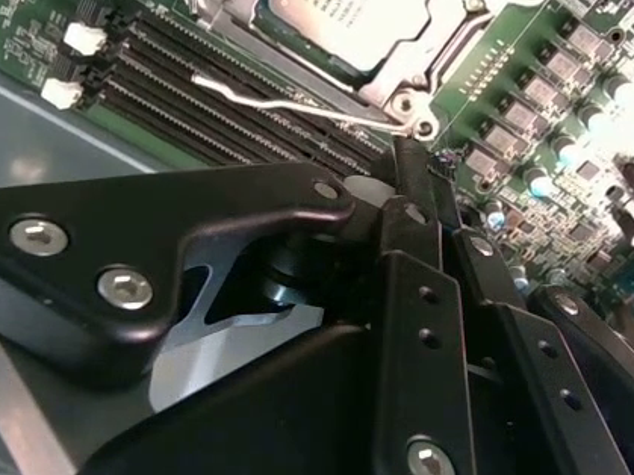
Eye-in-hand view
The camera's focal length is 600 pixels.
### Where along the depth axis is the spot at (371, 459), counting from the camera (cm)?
Depth: 6 centimetres.

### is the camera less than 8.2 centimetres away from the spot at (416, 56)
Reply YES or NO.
NO.

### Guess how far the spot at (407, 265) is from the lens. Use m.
Maybe 0.10 metres.

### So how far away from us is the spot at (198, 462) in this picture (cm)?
The depth is 6 centimetres.

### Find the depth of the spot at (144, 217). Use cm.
It's about 9 centimetres away.

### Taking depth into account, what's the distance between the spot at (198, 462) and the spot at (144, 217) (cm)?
Around 4 centimetres.

